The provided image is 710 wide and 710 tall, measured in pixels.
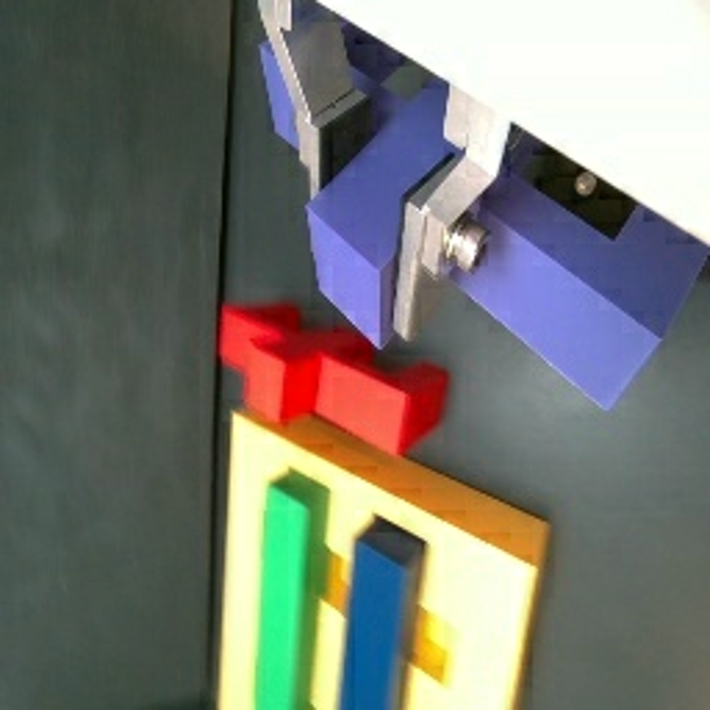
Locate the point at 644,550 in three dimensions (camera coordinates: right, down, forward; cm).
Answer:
(17.3, 8.4, 25.0)

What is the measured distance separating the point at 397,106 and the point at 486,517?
195mm

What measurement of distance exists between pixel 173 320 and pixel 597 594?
1.223 feet

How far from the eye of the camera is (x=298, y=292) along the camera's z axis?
37.1 cm

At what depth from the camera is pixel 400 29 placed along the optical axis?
0.081 meters

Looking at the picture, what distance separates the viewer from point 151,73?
1.191ft

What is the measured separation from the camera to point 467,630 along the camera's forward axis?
0.257 metres

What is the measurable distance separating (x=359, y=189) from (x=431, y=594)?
204 millimetres

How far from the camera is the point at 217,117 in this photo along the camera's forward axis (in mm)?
384

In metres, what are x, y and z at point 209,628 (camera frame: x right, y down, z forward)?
(-0.154, 0.227, 0.482)

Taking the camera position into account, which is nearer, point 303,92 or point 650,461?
point 303,92

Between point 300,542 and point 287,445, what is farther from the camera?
point 287,445

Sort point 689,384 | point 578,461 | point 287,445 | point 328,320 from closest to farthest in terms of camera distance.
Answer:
point 689,384
point 578,461
point 287,445
point 328,320

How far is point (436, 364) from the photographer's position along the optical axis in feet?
1.014

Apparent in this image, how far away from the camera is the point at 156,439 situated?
1.384ft

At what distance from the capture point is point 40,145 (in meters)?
0.352

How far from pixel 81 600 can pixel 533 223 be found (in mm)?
488

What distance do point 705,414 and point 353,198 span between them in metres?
0.219

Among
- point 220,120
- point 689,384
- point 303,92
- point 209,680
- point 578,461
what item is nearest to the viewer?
point 303,92

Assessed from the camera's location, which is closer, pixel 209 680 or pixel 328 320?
pixel 328 320

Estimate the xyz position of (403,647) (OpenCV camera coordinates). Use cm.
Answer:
(3.5, 13.3, 26.4)

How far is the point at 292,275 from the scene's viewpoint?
0.373m

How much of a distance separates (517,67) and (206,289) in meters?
0.375
